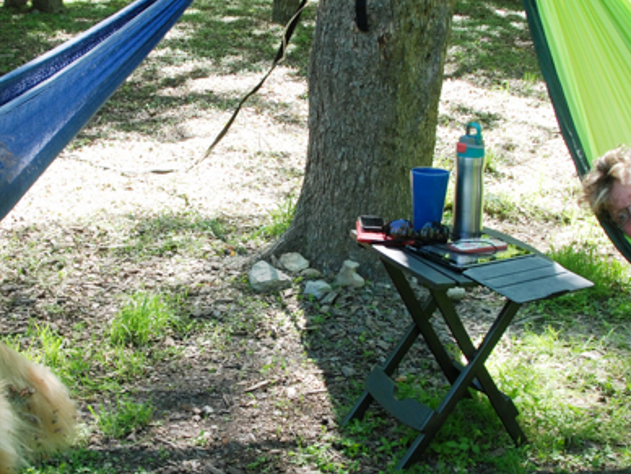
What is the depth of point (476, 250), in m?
2.840
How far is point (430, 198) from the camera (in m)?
2.959
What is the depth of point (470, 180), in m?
2.914
